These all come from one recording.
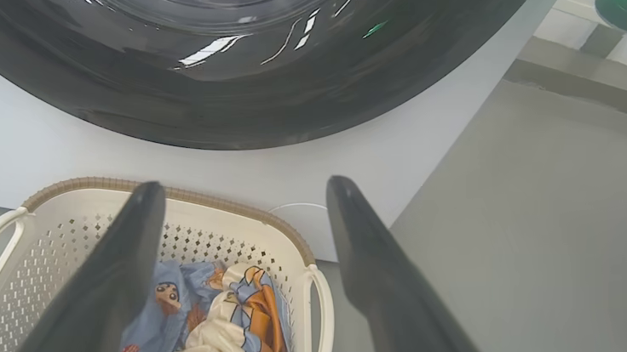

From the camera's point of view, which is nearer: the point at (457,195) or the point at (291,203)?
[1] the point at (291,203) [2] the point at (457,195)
[1] the point at (291,203)
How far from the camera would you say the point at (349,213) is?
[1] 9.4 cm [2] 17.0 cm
[1] 9.4 cm
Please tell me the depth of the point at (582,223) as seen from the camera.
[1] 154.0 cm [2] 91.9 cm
[2] 91.9 cm
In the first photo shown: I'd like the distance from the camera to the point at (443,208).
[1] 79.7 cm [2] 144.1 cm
[1] 79.7 cm
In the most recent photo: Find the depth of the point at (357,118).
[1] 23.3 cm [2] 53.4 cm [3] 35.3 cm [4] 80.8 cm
[3] 35.3 cm
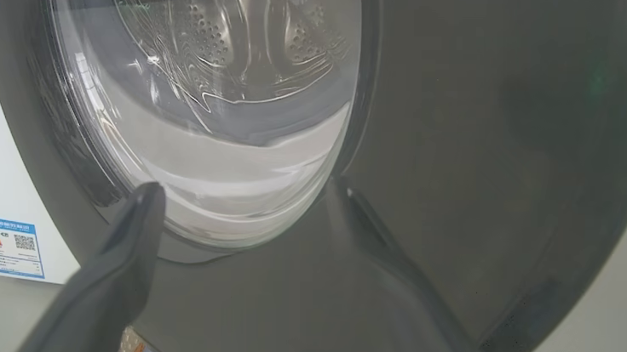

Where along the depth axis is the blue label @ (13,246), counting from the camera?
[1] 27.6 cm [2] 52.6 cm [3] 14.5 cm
[2] 52.6 cm
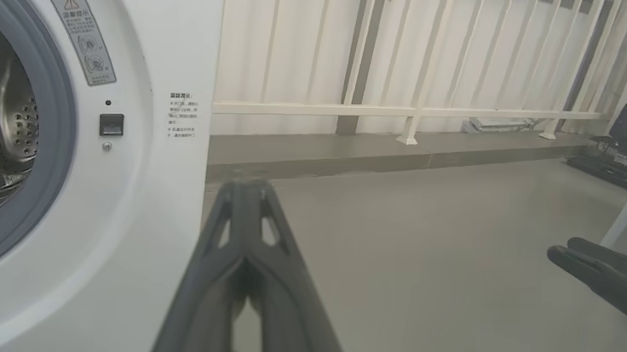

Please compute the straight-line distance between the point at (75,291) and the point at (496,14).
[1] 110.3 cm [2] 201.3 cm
[2] 201.3 cm
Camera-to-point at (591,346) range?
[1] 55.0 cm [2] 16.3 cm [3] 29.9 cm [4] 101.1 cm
[4] 101.1 cm
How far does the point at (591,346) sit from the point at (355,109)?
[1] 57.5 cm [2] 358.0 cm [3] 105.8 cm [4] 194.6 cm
[3] 105.8 cm
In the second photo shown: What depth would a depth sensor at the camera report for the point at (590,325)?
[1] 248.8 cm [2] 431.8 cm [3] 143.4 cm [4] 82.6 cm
[4] 82.6 cm
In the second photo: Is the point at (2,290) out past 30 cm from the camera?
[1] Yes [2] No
[1] Yes
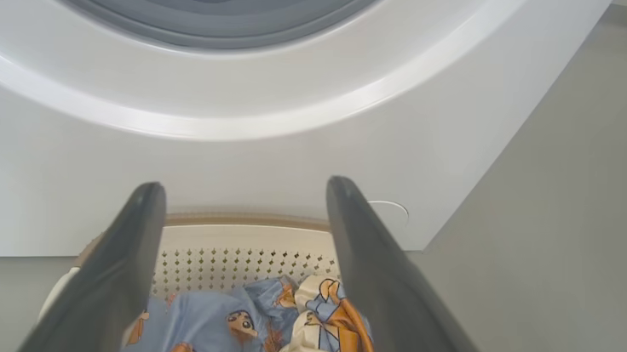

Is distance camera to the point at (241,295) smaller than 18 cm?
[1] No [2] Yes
[1] No
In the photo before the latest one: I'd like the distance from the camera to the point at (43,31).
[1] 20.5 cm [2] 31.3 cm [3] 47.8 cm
[2] 31.3 cm
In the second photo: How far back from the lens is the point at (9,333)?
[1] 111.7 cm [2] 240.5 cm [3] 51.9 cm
[3] 51.9 cm
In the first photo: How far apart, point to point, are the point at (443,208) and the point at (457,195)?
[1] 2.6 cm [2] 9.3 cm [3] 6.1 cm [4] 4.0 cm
[3] 6.1 cm
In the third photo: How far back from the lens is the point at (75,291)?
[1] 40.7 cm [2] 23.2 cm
[1] 40.7 cm
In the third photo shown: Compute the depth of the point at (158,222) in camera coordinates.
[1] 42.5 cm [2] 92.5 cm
[1] 42.5 cm
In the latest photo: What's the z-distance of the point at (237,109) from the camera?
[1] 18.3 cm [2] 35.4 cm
[2] 35.4 cm
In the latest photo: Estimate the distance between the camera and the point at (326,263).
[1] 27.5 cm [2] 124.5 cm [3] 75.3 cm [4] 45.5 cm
[4] 45.5 cm
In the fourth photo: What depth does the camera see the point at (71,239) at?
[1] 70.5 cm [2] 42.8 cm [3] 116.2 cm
[2] 42.8 cm
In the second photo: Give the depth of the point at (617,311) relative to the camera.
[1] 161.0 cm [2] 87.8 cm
[2] 87.8 cm
